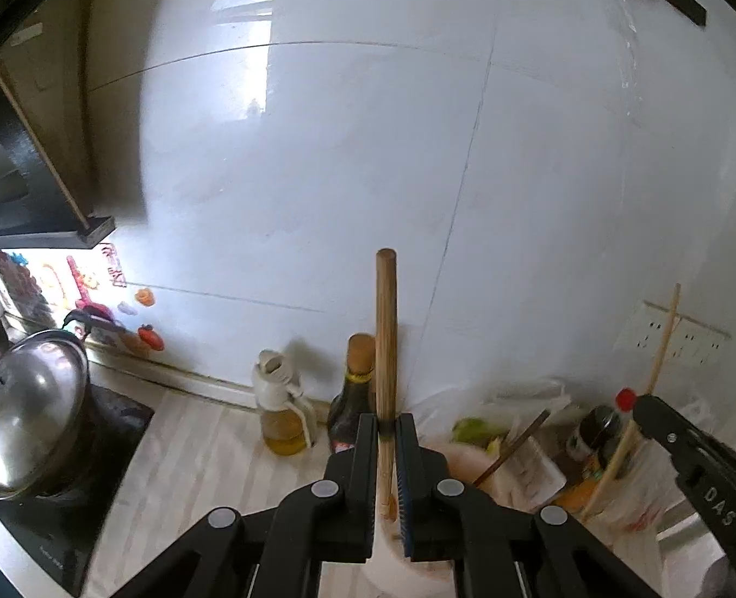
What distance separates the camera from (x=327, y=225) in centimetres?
32.5

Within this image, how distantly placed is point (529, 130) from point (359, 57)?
0.502ft

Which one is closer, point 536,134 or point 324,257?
point 536,134

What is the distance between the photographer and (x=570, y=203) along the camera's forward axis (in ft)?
0.869

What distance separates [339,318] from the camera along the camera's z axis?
1.304 feet

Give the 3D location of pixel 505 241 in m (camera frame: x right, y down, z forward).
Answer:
(0.133, -0.059, 0.304)

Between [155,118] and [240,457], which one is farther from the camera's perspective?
[240,457]

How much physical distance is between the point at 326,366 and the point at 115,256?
36.0 cm

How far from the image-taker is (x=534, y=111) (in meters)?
0.224

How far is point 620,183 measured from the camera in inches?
9.37

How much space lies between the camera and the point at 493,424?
0.394 metres

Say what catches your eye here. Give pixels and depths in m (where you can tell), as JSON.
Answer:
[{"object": "dark chopstick", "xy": [514, 445], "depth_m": 0.260}, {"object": "lidded steel pot", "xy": [27, 411]}, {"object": "dark sauce bottle", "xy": [356, 395], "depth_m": 0.383}, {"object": "thick brown wooden chopstick", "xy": [386, 336]}, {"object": "oil bottle", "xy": [280, 407], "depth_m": 0.395}]

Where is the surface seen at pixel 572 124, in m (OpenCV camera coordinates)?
(0.173, -0.158, 0.221)

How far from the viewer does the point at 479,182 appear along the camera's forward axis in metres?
0.274

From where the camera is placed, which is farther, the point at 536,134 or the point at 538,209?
the point at 538,209

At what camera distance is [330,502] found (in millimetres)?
64

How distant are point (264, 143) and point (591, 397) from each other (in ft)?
1.795

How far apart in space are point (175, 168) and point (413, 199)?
25.5 centimetres
